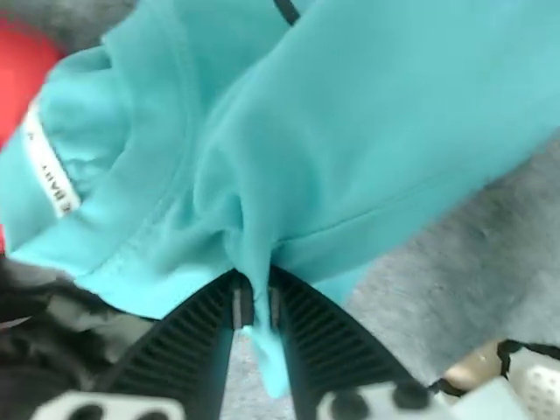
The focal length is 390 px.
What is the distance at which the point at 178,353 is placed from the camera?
9.1 cm

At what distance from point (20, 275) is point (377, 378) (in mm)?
209

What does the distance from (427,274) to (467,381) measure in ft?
0.293

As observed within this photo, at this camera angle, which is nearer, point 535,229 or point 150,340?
point 150,340

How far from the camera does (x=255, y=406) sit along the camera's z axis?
25.3cm

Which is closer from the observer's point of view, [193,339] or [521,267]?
[193,339]

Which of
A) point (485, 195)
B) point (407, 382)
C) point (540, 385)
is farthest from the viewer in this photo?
point (540, 385)

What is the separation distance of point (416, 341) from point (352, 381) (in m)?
0.171

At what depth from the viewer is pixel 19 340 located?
0.204m

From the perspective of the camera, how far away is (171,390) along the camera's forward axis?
81mm

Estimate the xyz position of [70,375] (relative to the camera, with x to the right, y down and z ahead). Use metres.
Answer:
(-0.106, 0.084, 0.202)

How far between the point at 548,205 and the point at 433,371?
11.6 centimetres

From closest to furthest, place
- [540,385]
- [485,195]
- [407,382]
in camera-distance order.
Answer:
[407,382] < [485,195] < [540,385]

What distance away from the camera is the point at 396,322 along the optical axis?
0.229 meters

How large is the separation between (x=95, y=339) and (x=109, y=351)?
10 millimetres

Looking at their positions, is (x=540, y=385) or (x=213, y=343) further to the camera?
(x=540, y=385)

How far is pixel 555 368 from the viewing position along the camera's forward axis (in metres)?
0.228

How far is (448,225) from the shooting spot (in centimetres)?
20.7

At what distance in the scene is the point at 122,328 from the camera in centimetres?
22.0

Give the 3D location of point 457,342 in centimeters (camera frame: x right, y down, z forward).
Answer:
(10.6, 7.8, 23.5)

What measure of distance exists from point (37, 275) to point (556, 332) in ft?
0.981

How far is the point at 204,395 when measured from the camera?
0.081 meters

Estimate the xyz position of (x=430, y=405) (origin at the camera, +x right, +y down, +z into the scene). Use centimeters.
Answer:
(2.8, 3.6, 7.3)
